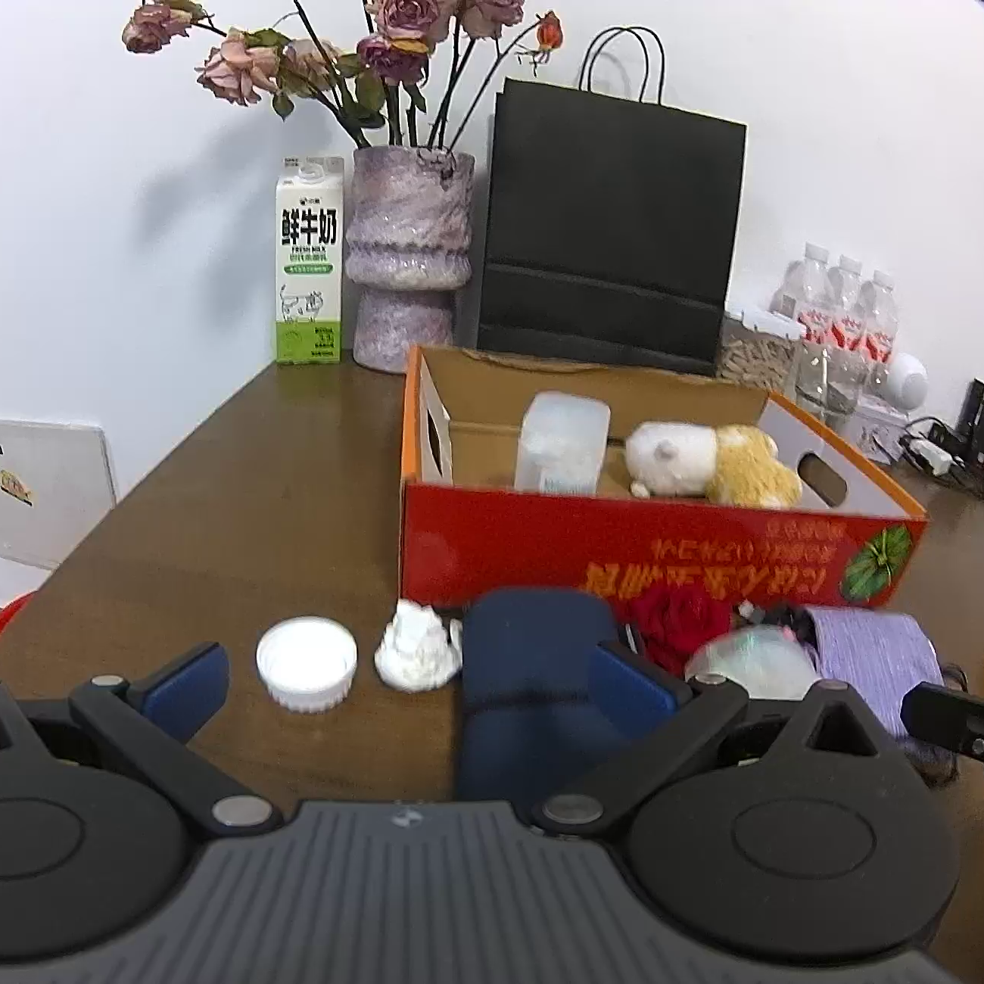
1. If you set the white cap located at [306, 657] next to the milk carton located at [310, 182] on a table, which would be smaller?
white cap
2. Compared with the milk carton located at [310, 182], is the translucent container located at [563, 439] further right or left in the photo?
right
3. Imagine the robot picked up the milk carton located at [310, 182] and placed it at the white cap located at [306, 657]. Would it have moved the object closer to the camera or farther from the camera?
closer
4. In this wrist-camera image, is the milk carton located at [310, 182] farther from the camera than the cardboard box located at [474, 534] or closer to it?
farther
5. With the camera as the reference point, is the milk carton located at [310, 182] closer or farther than the translucent container located at [563, 439]?
farther
